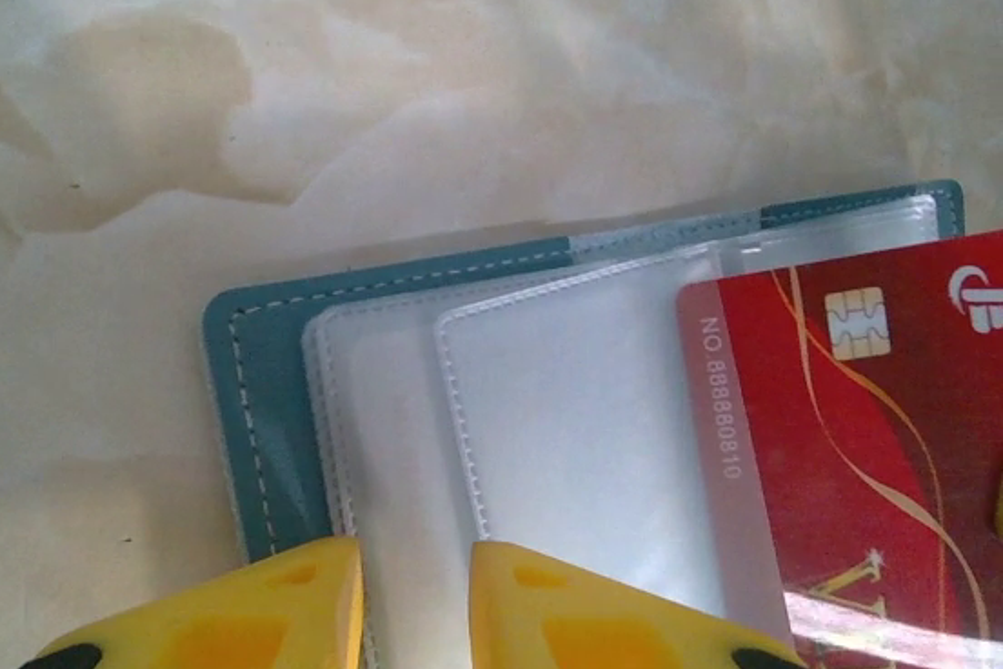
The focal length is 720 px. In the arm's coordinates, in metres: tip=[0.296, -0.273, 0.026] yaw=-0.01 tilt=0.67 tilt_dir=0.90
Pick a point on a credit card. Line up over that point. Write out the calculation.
Credit card: at (869, 473)
Spot straight below the gripper: (390, 560)
Error right in the image ≈ 0.073 m
Error up in the image ≈ 0.011 m
Image right, in the arm's axes = (cos(yaw), sin(yaw)) = (cos(-0.01), sin(-0.01)) = (1.000, -0.010)
Image up, in the arm's axes = (-sin(yaw), cos(yaw)) = (0.010, 1.000)
Move = error right × image right + error up × image up = 0.073 × (1.000, -0.010) + 0.011 × (0.010, 1.000) = (0.073, 0.010) m
New position = tip + move = (0.296, -0.273) + (0.073, 0.010) = (0.369, -0.263) m
Distance to move = √(0.073² + 0.010²) = 0.074 m
Lined up to begin with (within 0.02 m)? 0.074 ≥ 0.02, so no
